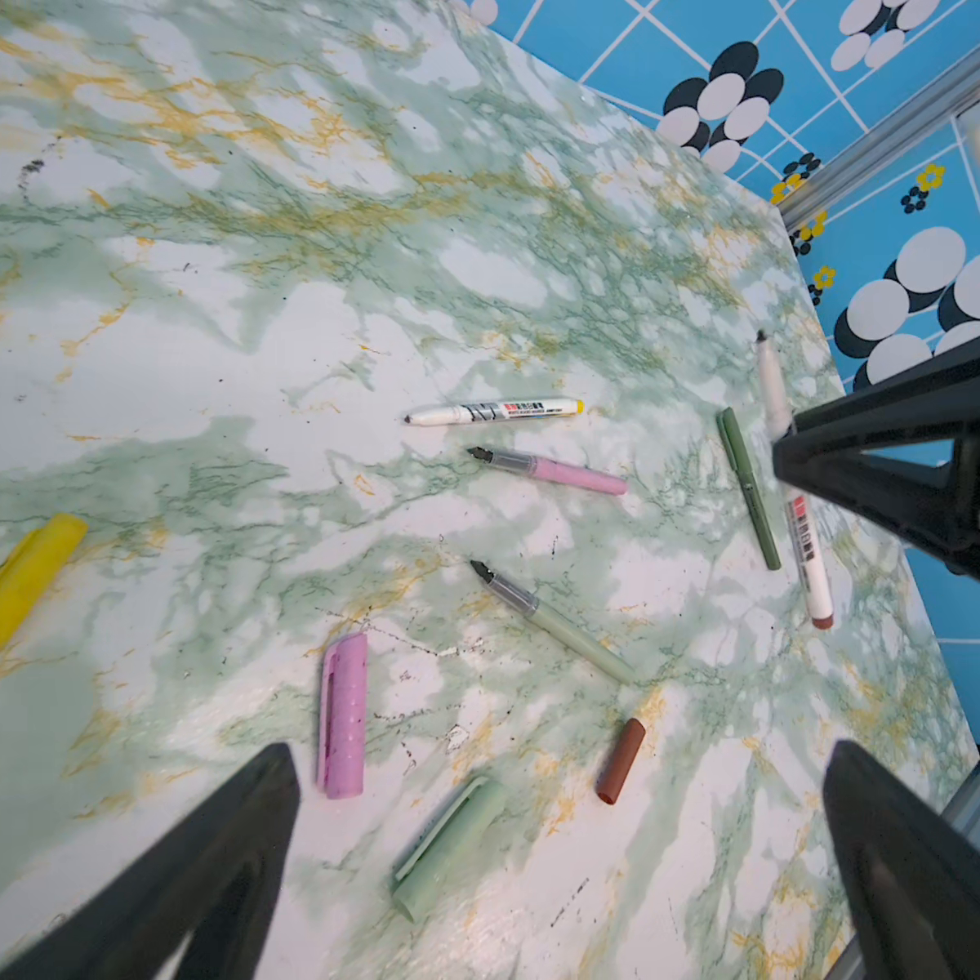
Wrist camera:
fingertips to the pink pen along approach axis: 0.237 m.
left/right shift for the yellow plastic cap: Left by 0.169 m.
the pink pen side-to-side offset: Right by 0.004 m.
